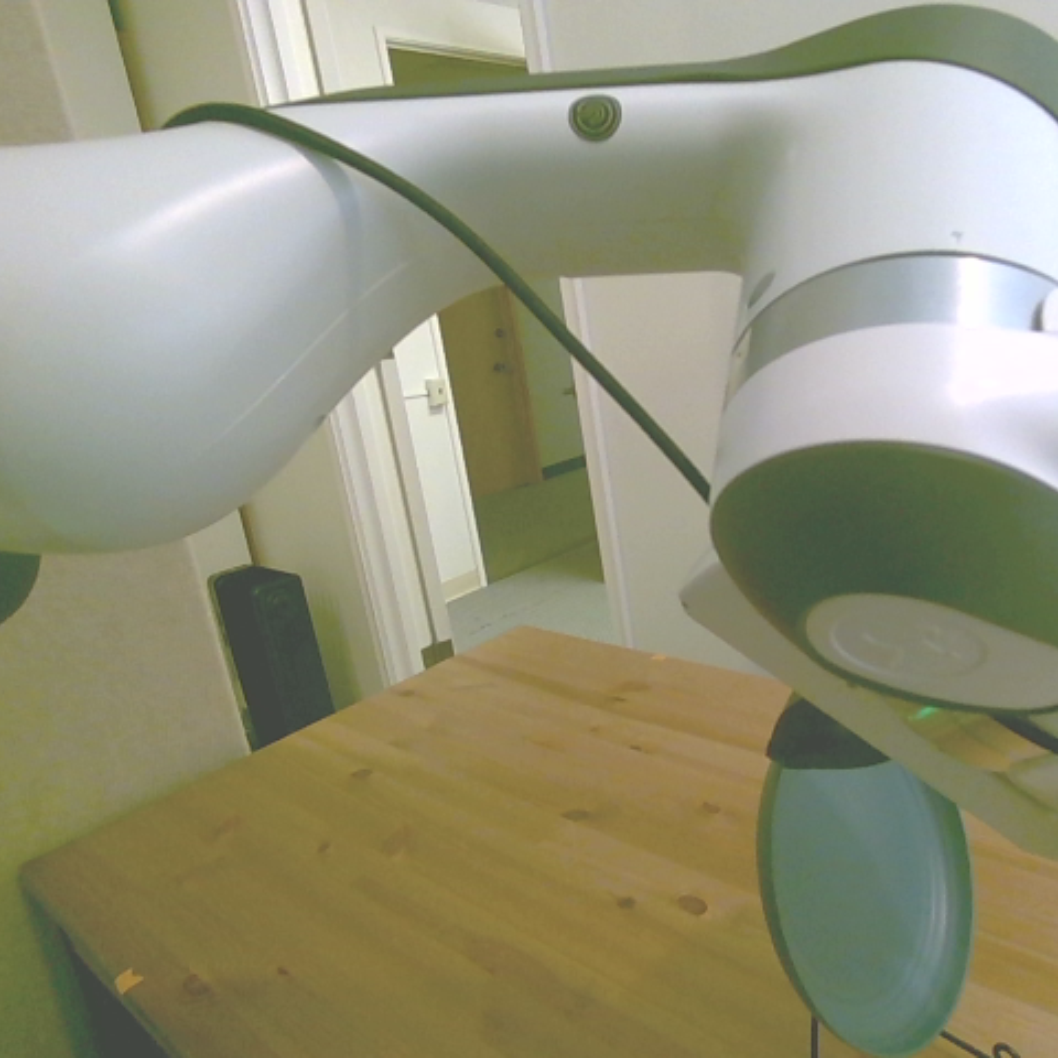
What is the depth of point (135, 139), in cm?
22.0
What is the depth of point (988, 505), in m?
0.160
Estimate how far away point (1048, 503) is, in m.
0.161
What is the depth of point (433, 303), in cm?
27.4
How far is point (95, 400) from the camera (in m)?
0.199
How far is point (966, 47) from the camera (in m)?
0.213
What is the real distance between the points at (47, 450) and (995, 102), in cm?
23.6
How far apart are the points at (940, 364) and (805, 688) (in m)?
0.221
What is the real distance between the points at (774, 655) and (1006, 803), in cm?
10.9
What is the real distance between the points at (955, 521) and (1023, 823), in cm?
24.5
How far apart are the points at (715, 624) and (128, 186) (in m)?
0.251
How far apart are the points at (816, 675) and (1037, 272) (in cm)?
20.6
